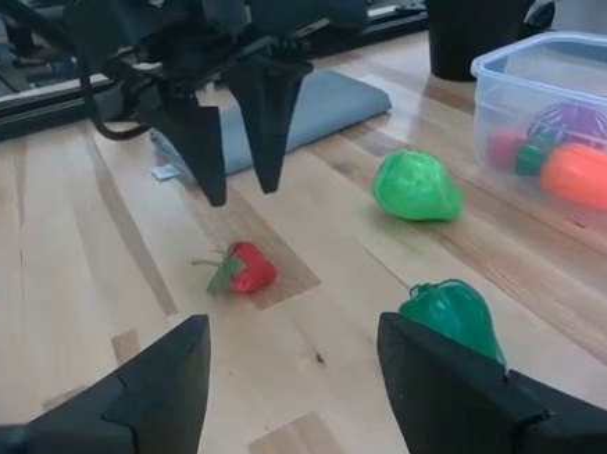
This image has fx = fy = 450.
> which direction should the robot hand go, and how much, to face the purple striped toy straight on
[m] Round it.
0.19 right; 0.03 up
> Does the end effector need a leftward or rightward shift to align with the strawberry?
left
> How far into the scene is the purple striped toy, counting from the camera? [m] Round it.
0.29
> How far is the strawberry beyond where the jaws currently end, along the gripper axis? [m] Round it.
0.16
